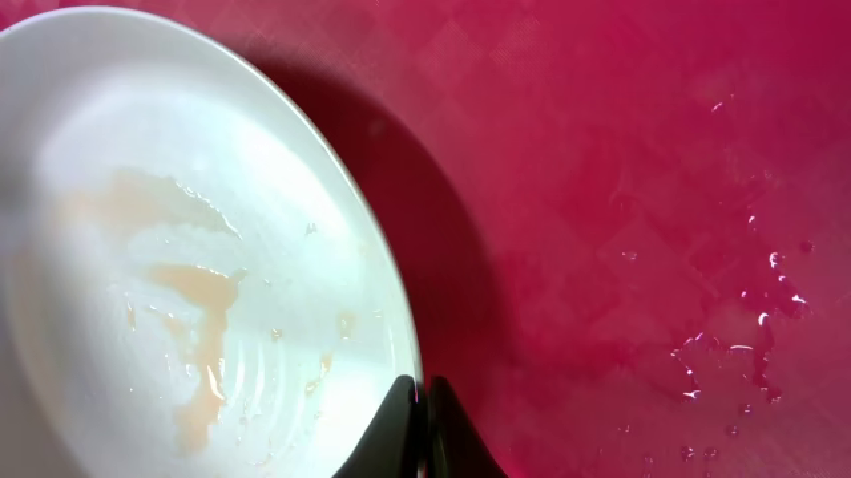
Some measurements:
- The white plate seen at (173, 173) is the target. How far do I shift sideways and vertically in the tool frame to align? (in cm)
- Go 7.1cm left and 3.7cm up.
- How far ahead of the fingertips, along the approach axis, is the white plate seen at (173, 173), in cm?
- 4.7cm forward.
